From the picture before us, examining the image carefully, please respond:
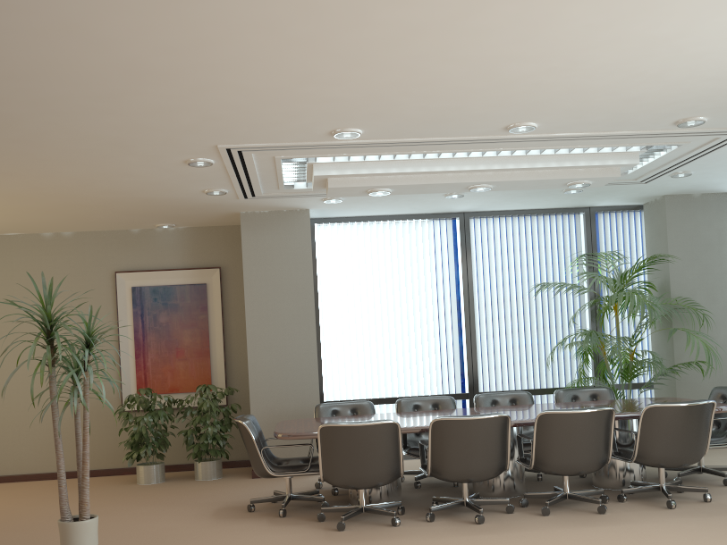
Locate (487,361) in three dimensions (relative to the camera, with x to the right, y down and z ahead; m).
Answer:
(1.58, 1.13, 9.95)

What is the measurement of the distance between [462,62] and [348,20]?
942 mm

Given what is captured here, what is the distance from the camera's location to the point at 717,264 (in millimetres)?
9465

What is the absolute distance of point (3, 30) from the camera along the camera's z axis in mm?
3882

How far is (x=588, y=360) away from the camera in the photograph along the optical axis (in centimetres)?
918

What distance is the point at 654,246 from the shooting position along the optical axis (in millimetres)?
9804

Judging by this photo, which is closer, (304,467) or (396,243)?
(304,467)

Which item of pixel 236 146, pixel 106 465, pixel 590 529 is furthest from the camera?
pixel 106 465

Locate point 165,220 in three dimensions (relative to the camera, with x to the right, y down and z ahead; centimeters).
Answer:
(-233, -61, 936)

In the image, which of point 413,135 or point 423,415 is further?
point 423,415

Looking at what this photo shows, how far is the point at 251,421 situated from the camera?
7165 mm

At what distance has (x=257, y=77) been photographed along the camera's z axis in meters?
4.72

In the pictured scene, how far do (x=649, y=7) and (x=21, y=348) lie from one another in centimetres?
825

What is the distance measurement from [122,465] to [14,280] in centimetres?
263

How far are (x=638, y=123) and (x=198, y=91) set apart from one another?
11.1 ft

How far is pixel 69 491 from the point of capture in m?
8.55

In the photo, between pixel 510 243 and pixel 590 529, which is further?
pixel 510 243

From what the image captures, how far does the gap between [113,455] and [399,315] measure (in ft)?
13.0

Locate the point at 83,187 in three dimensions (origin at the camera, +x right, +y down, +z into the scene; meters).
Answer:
(-2.58, -0.78, 7.36)

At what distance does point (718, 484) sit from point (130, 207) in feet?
21.2

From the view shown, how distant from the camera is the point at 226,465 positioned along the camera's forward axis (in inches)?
381

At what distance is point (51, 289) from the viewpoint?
5022 millimetres

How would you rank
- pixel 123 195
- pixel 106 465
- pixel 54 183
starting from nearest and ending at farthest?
pixel 54 183
pixel 123 195
pixel 106 465
